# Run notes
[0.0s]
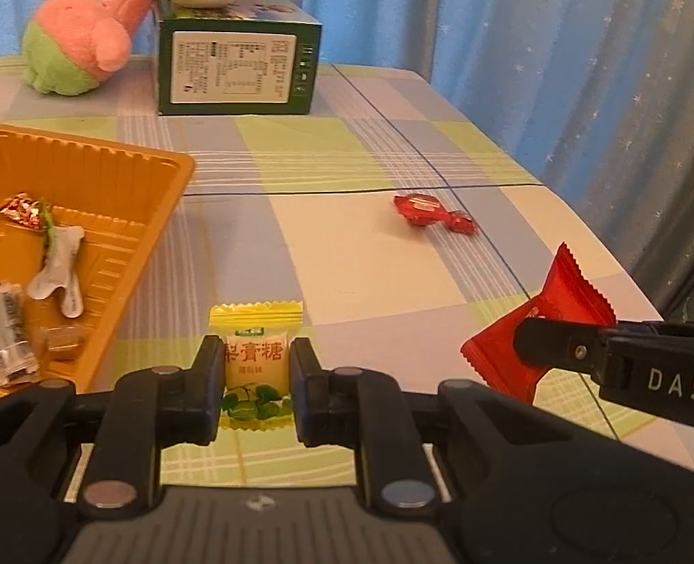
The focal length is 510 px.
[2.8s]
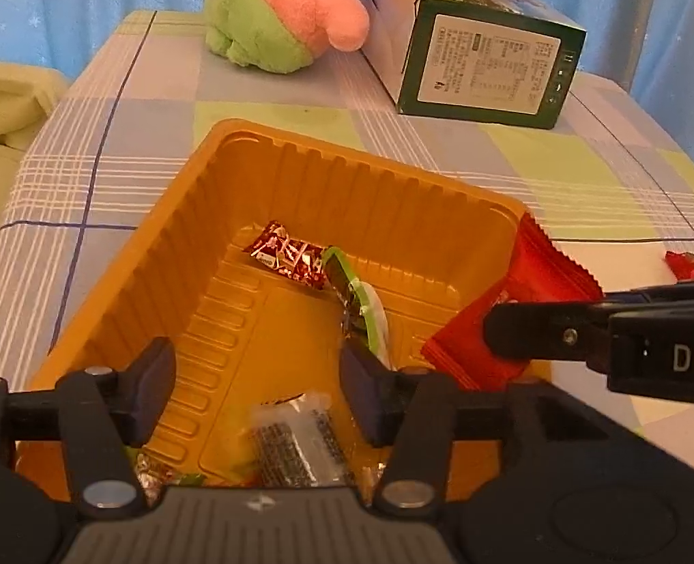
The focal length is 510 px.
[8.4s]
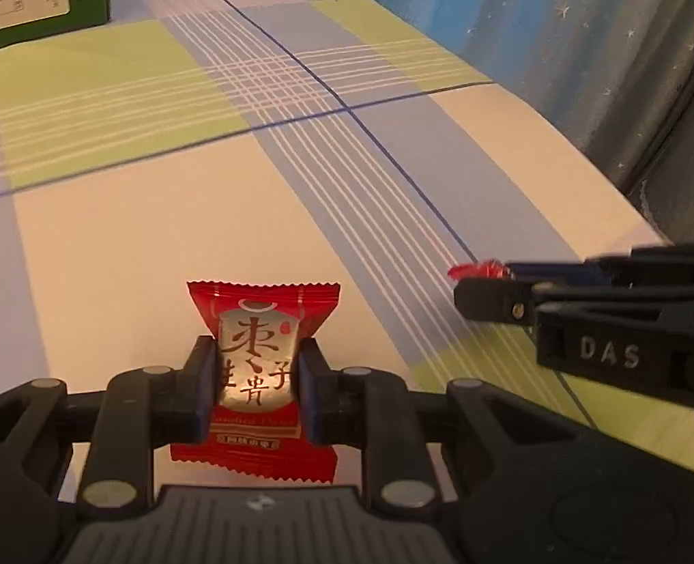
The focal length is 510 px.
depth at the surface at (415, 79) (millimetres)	382
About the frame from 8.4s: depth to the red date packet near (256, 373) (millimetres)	142
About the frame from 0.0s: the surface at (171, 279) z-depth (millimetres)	389
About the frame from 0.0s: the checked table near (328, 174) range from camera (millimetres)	554
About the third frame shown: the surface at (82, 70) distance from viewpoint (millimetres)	301
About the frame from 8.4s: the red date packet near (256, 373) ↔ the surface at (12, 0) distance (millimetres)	353
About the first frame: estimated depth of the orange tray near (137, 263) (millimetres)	303
